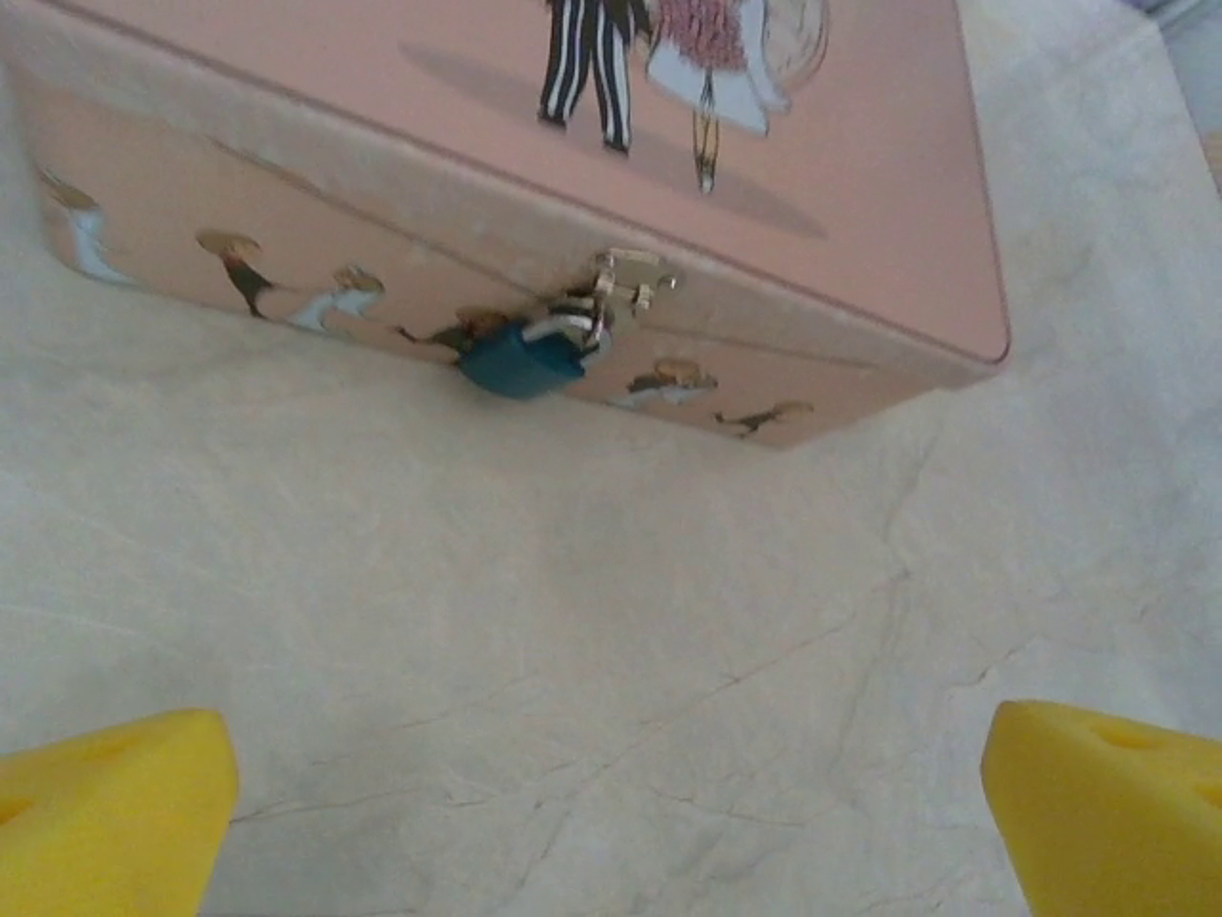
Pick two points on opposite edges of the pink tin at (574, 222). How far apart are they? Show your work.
Physical size ≈ 24.5 cm
Edge pixels: (46, 222), (990, 222)
Size in pixels = 990 - 46 = 944 px
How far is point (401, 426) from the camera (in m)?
0.207
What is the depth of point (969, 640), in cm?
30.1
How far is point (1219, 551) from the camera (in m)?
0.432
